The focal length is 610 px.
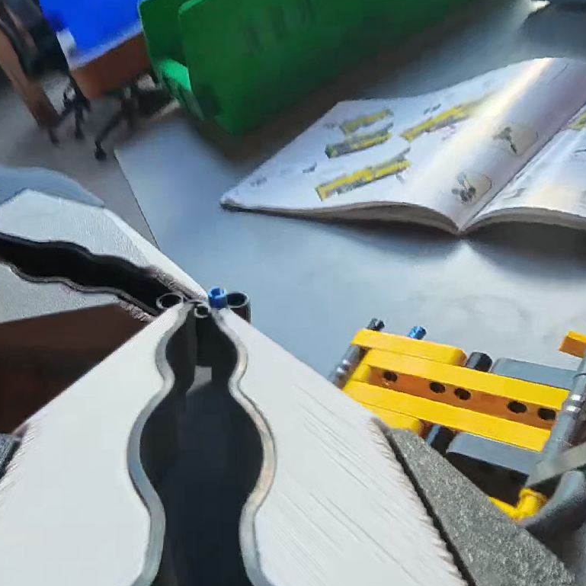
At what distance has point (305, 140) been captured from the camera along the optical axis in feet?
1.47

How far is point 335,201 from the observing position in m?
0.35

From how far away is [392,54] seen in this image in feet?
1.72

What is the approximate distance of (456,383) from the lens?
0.20 m

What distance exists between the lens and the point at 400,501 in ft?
0.27

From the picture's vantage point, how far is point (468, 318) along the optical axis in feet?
0.81

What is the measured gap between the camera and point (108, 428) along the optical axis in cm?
9.1

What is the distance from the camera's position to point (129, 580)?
0.07 m
